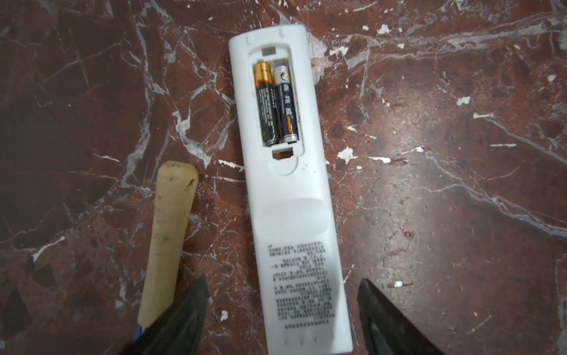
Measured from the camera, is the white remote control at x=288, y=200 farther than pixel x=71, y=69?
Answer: No
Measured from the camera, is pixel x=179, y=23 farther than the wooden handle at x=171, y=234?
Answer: Yes
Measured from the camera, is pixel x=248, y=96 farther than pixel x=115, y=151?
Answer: No
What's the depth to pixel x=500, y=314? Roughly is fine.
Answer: 12 centimetres
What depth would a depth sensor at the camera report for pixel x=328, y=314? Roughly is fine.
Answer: 11 centimetres
